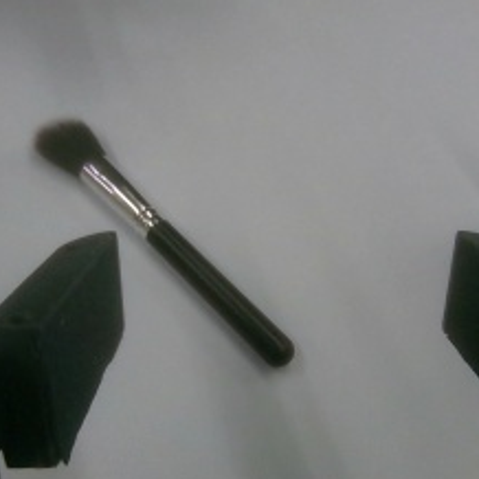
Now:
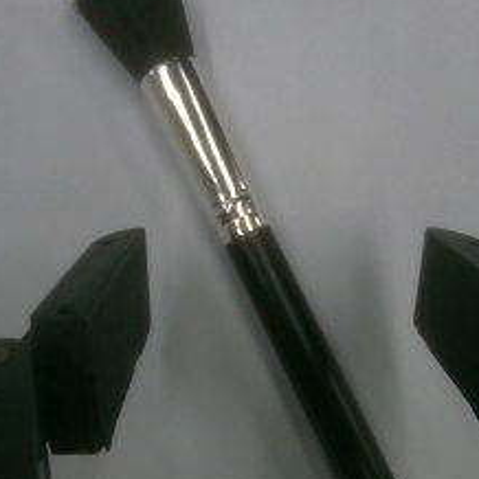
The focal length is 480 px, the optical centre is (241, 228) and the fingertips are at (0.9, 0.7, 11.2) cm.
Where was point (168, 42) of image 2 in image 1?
[89, 150]
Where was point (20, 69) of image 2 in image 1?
[7, 188]
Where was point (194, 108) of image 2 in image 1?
[110, 177]
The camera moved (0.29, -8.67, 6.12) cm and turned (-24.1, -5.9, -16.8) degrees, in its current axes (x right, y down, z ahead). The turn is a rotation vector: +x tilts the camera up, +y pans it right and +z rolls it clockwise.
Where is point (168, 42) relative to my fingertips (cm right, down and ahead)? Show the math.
Same point in image 1: (89, 150)
Lens distortion: small
With the camera's turn undone = (89, 150) rotated by (24.1, 5.9, 16.8) degrees = (184, -123)
Parallax in y = -123 - 42 = -165 px
Pixels from centre = -123 - 228 = -351 px
Depth = (focal length * move down - pixels from centre * move ahead) / parallax = (480 * (-8.67) - (-351) * 6.12) / (-165) = (-4161.6 - (-2148.12)) / (-165) = -2013.48 / (-165) = 12.2 cm
Right of the camera = (x - centre x) * depth / focal length = (168 - 241) * 12.2 / 480 = -1.9 cm
Down from the camera = (y - centre y) * depth / focal length = (42 - 228) * 12.2 / 480 = -4.7 cm
From the fingertips = (right, down, depth) - fingertips = (-1.9, -4.7, 12.2) - (0.9, 0.7, 11.2) = (-2.8, -5.4, 1.0) cm
Is that point where the fingertips would close? no
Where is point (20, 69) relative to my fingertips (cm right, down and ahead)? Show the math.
Same point in image 1: (7, 188)
Lens distortion: small
With the camera's turn undone = (7, 188) rotated by (24.1, 5.9, 16.8) degrees = (88, -98)
Parallax in y = -98 - 69 = -167 px
Pixels from centre = -98 - 228 = -326 px
Depth = (focal length * move down - pixels from centre * move ahead) / parallax = (480 * (-8.67) - (-326) * 6.12) / (-167) = (-4161.6 - (-1995.12)) / (-167) = -2166.48 / (-167) = 13.0 cm
Right of the camera = (x - centre x) * depth / focal length = (20 - 241) * 13.0 / 480 = -6.0 cm
Down from the camera = (y - centre y) * depth / focal length = (69 - 228) * 13.0 / 480 = -4.3 cm
From the fingertips = (right, down, depth) - fingertips = (-6.0, -4.3, 13.0) - (0.9, 0.7, 11.2) = (-6.9, -5.0, 1.8) cm
Is that point where the fingertips would close? no
